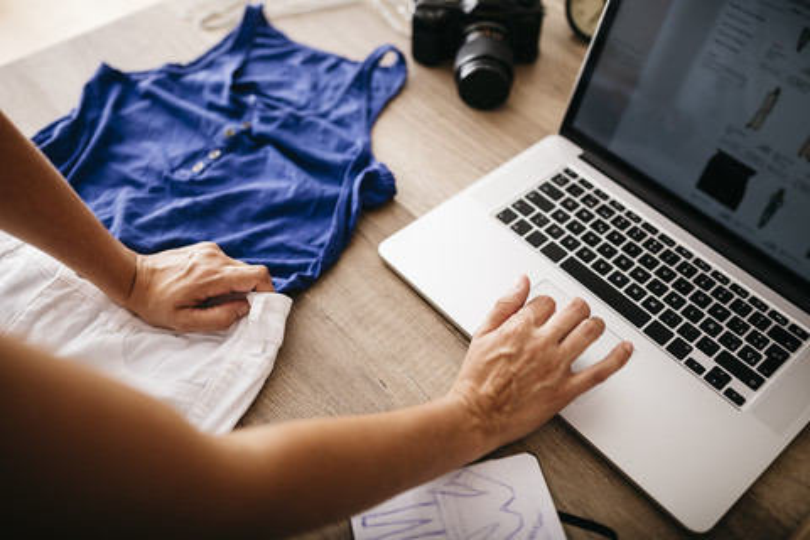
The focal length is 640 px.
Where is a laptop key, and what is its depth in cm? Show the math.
Position in the image: (606, 292)
Edge pixels: (564, 260), (645, 323)
Size in pixels = sqrt((645 - 564)^2 + (323 - 260)^2) = 103 px
Real size ≈ 8.6 cm
Depth = focal length * real size / size in pixels = 640 * 8.6 / 103 = 53.4 cm
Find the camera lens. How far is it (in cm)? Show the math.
Position in the image: (485, 66)
Edge pixels: (483, 108), (485, 22)
Size in pixels = sqrt((485 - 483)^2 + (108 - 22)^2) = 86 px
Real size ≈ 9.2 cm
Depth = focal length * real size / size in pixels = 640 * 9.2 / 86 = 68.5 cm
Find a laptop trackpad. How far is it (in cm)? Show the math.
Position in the image: (593, 348)
Edge pixels: (545, 280), (603, 385)
Size in pixels = sqrt((603 - 545)^2 + (385 - 280)^2) = 120 px
Real size ≈ 9.6 cm
Depth = focal length * real size / size in pixels = 640 * 9.6 / 120 = 51.2 cm
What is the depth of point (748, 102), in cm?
50.6
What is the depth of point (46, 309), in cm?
51.3
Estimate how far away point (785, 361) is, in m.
0.501
